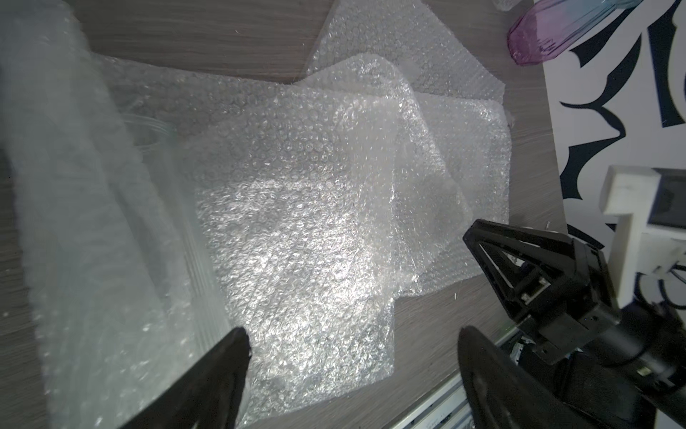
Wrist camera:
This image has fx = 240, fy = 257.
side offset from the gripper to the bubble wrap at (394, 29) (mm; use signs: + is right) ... +58
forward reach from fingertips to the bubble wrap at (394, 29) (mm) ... 308
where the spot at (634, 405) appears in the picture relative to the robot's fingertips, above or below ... below
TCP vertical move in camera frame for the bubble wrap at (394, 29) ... up
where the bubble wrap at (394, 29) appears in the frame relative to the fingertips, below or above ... above
